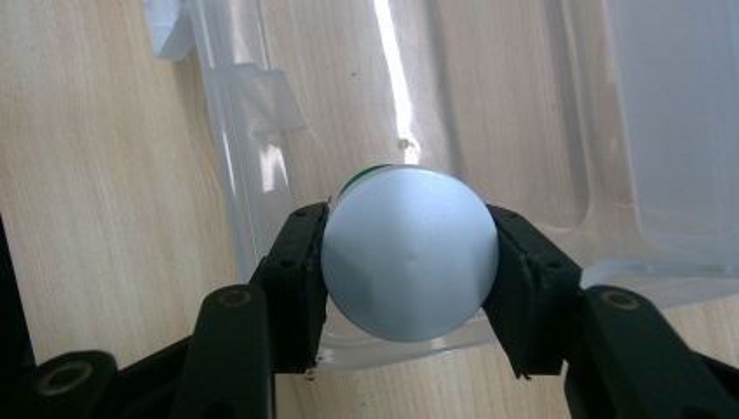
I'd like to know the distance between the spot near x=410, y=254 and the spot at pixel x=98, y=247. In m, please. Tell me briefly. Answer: My estimate is 0.206m.
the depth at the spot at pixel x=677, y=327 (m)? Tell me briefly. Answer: That's 0.235m.
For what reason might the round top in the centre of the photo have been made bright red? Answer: The round top is not bright red but a pale silver-grey.
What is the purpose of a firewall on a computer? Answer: A firewall monitors network traffic and blocks connections that its rules do not allow.
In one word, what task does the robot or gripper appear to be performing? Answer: Grasping
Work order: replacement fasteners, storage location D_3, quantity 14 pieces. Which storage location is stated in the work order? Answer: Location D_3
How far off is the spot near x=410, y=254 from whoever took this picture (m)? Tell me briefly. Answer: The spot near x=410, y=254 sits about 0.084m away.
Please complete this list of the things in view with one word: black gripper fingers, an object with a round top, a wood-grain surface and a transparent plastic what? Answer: Container
